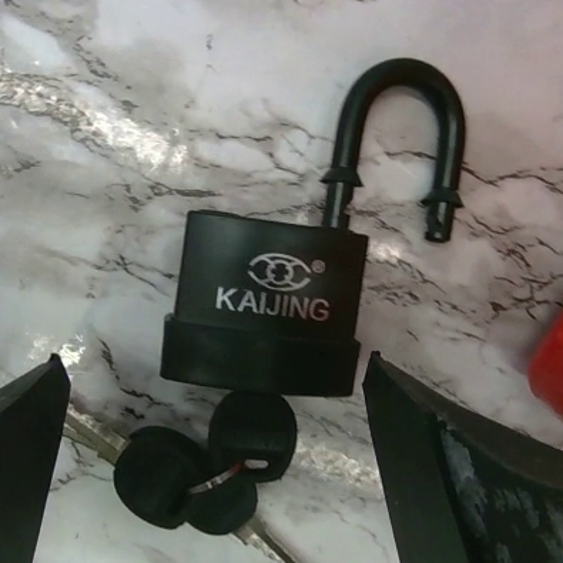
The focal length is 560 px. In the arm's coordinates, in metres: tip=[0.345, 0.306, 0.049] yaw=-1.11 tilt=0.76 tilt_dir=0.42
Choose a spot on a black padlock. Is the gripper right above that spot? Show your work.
Black padlock: pixel (264, 321)
Where the gripper would land: (214, 373)
Offset right in the image ≈ 0.014 m
Offset up in the image ≈ 0.014 m
Image right, in the arm's axes = (cos(yaw), sin(yaw)) = (cos(-1.11), sin(-1.11)) = (0.445, -0.896)
Image up, in the arm's axes = (-sin(yaw), cos(yaw)) = (0.896, 0.445)
Move = offset right × image right + offset up × image up = 0.014 × (0.445, -0.896) + 0.014 × (0.896, 0.445) = (0.019, -0.006) m
Goal = tip + move = (0.345, 0.306) + (0.019, -0.006) = (0.364, 0.300) m
Distance to move = √(0.019² + (-0.006)²) = 0.01992 m
Lined up (within 0.02 m)? 0.01992 < 0.02, so yes
